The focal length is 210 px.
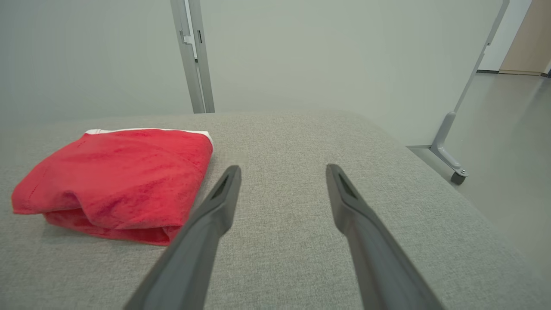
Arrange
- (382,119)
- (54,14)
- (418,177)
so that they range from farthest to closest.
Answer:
(382,119) > (54,14) > (418,177)

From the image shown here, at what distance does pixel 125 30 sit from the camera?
58.9cm

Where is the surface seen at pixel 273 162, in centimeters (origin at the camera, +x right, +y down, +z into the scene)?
(-0.2, 1.3, 30.1)

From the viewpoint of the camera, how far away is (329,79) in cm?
74.4

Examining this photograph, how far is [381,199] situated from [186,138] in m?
0.250

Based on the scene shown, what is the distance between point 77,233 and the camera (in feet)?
0.646

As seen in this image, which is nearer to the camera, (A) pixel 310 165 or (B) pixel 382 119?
(A) pixel 310 165

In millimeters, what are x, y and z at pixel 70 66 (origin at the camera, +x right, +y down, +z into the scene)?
(-621, -265, 616)

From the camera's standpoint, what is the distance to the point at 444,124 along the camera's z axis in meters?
0.885

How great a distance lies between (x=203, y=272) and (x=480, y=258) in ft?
0.892

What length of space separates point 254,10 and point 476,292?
730 mm

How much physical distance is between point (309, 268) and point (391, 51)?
2.561ft

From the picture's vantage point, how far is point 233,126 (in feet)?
1.306

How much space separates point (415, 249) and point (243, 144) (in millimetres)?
256

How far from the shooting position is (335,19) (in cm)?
64.1

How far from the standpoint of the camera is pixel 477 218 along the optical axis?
244 mm

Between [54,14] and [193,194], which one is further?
[54,14]

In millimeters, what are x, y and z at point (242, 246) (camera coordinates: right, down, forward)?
(-30, 87, 198)

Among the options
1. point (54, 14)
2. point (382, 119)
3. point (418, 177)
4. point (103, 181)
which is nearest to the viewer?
point (103, 181)

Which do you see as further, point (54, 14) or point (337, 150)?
point (54, 14)

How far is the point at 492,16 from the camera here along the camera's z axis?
2.190ft

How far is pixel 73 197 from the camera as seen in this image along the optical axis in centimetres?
16.8

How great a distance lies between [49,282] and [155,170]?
0.398ft
